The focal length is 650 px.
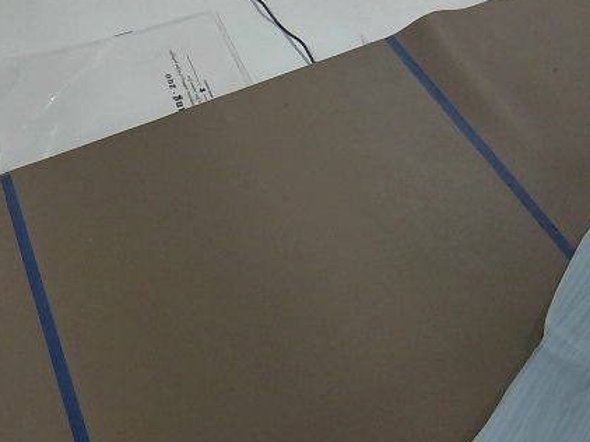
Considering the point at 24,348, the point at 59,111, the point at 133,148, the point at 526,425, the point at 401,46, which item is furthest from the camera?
the point at 59,111

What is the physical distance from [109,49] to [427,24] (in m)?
0.395

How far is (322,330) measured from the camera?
0.499m

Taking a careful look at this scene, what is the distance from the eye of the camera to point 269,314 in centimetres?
50.7

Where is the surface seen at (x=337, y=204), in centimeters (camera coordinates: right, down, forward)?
(3.7, -1.4, 56.5)

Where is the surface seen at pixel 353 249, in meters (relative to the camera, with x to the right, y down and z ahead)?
(0.048, 0.024, 0.540)

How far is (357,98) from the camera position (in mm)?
635

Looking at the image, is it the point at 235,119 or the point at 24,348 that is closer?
the point at 24,348

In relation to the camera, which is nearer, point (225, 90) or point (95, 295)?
point (95, 295)

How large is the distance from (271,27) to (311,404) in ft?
1.777

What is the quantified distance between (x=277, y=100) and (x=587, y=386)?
14.36 inches

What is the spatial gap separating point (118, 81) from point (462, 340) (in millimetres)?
520

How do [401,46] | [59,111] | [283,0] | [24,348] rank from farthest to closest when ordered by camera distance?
[283,0] > [59,111] > [401,46] > [24,348]

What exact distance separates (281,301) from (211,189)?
12.7 cm

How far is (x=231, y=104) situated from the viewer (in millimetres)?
631

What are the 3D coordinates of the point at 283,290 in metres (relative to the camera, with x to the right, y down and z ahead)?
(-0.010, 0.055, 0.519)

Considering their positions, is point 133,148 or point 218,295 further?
point 133,148

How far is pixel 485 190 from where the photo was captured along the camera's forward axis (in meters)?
0.574

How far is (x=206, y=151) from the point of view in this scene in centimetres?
59.9

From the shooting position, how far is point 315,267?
0.530 metres

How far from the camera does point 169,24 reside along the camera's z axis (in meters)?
0.849

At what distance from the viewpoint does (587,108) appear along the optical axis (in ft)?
2.061

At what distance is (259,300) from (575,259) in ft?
0.836
